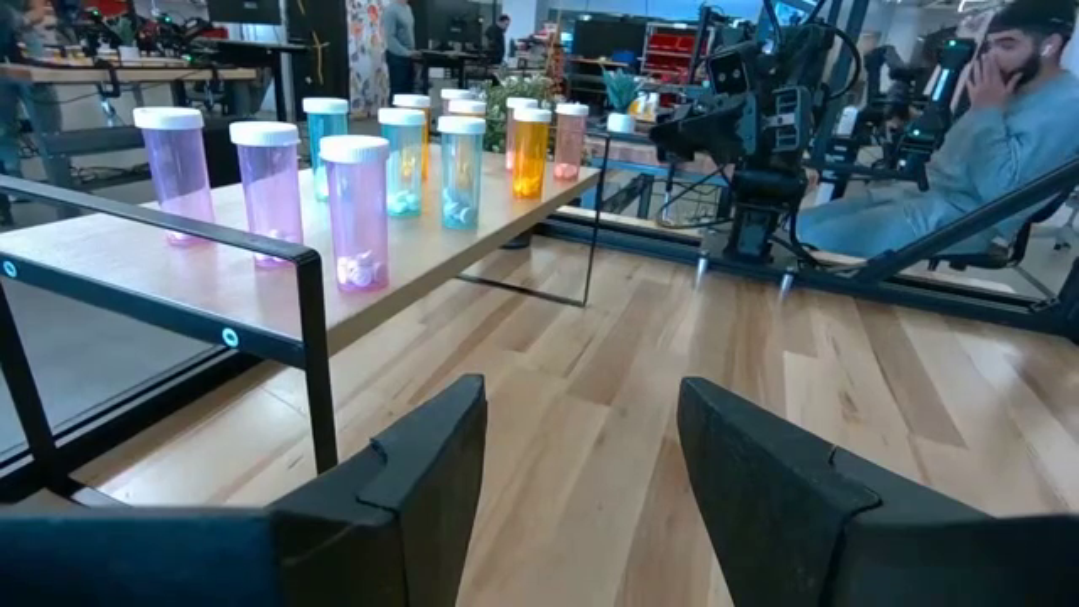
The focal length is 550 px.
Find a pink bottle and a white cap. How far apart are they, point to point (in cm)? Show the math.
Pink bottle: pixel (354, 152), depth: about 20.8 cm
White cap: pixel (159, 118), depth: about 24.1 cm
Gap across the image: about 10.2 cm
Depth gap = 24.1 - 20.8 = 3.3 cm
Distance = sqrt(gap across the image^2 + depth gap^2) = sqrt(10.2^2 + 3.3^2) = 10.7 cm
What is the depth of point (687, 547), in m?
0.313
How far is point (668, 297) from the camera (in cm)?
64.3
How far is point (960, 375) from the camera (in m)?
0.528
